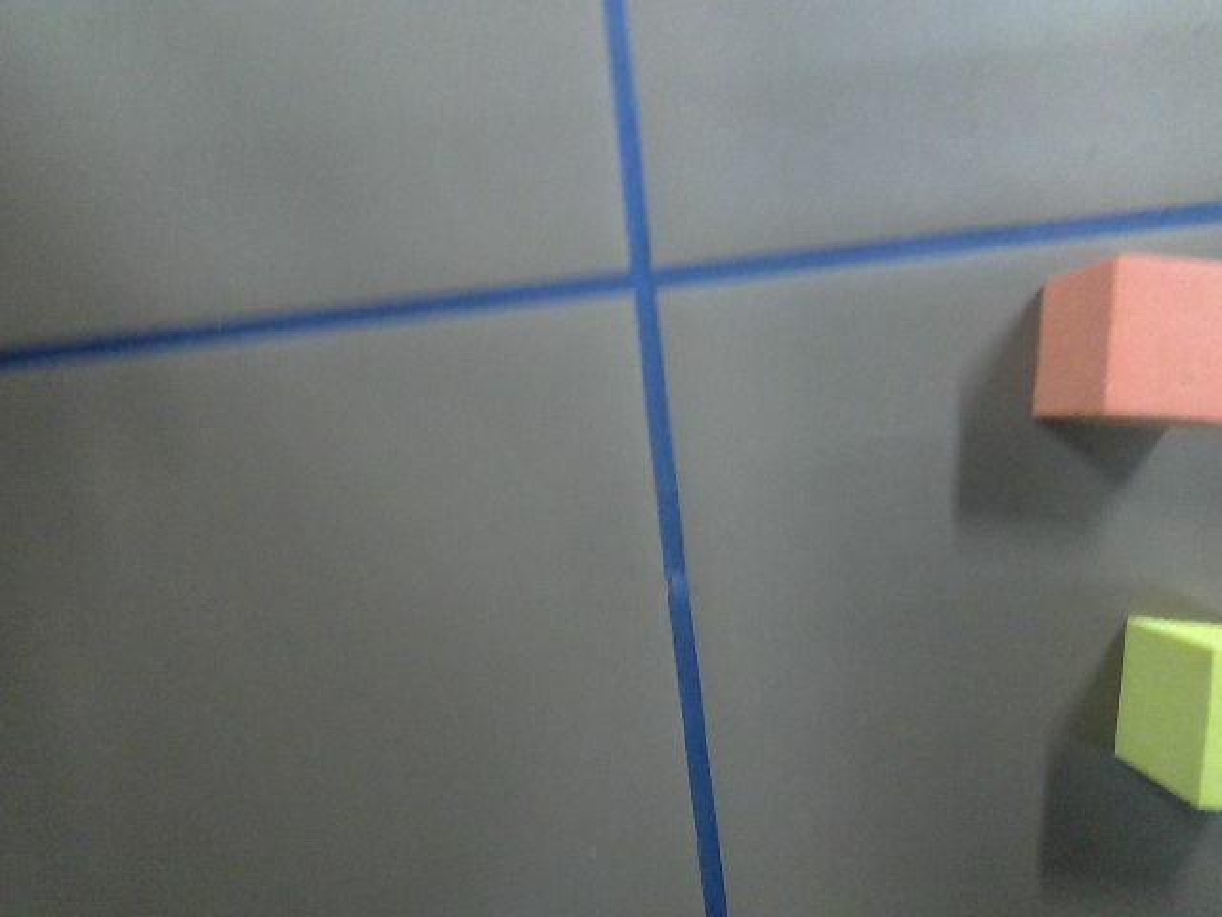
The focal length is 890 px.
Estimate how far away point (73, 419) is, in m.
0.39
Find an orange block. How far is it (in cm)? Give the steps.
Location: (1131, 323)
Edges: (1127, 255), (1127, 421)
Size in the image = 421 - 255 = 166 px
True size ~ 6.3 cm
Distance from the camera = focal length * true size / size in the image = 890 * 6.3 / 166 = 33.8 cm
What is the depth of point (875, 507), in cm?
39.7
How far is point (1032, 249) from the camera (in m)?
0.40
